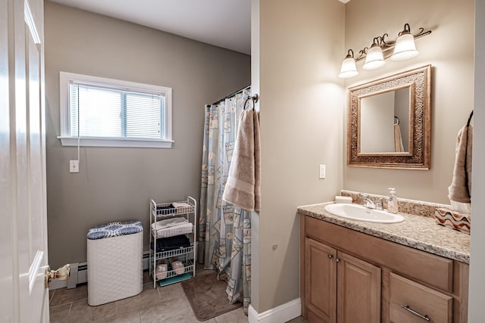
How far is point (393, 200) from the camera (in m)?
1.657
